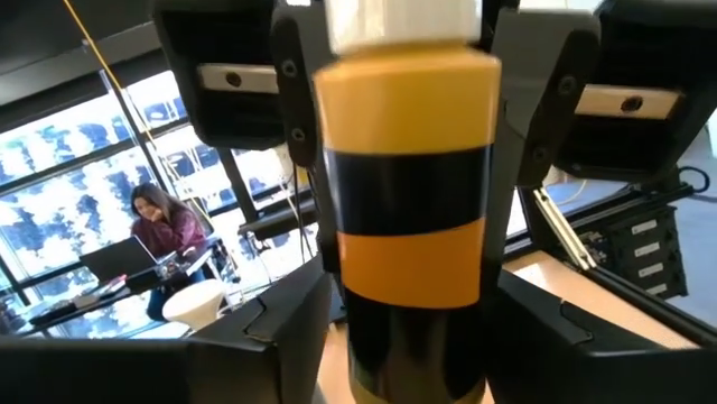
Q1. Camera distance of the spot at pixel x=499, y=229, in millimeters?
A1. Around 76 mm.

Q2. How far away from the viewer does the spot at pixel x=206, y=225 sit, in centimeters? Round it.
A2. Around 282 cm.

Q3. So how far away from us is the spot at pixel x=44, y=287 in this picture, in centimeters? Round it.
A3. Around 318 cm.

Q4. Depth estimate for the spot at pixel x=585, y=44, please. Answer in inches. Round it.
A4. Around 4 in.

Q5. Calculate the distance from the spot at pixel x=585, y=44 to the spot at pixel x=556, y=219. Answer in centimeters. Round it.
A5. Around 57 cm.

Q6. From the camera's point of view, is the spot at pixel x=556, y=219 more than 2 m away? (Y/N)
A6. N.

